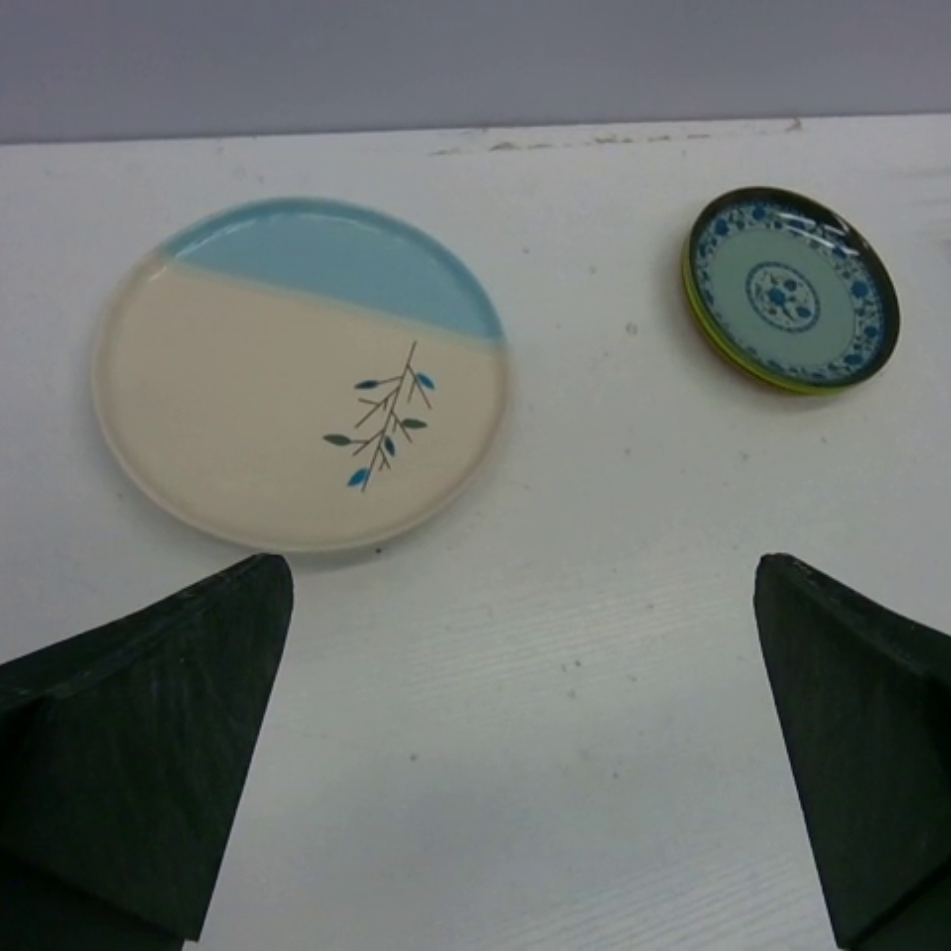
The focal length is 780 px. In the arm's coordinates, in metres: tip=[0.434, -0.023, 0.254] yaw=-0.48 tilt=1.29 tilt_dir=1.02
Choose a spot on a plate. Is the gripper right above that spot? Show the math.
Plate: pixel (300, 365)
Going straight down, the gripper lands at: (419, 713)
Error right in the image ≈ -0.075 m
Error up in the image ≈ 0.179 m
Image right, in the arm's axes = (cos(yaw), sin(yaw)) = (cos(-0.48), sin(-0.48)) = (0.887, -0.462)
Image up, in the arm's axes = (-sin(yaw), cos(yaw)) = (0.462, 0.887)
Move = error right × image right + error up × image up = -0.075 × (0.887, -0.462) + 0.179 × (0.462, 0.887) = (0.016, 0.193) m
New position = tip + move = (0.434, -0.023) + (0.016, 0.193) = (0.450, 0.170) m
Length of the move = √(0.016² + 0.193²) = 0.194 m
Lined up (within 0.02 m)? 0.194 ≥ 0.02, so no
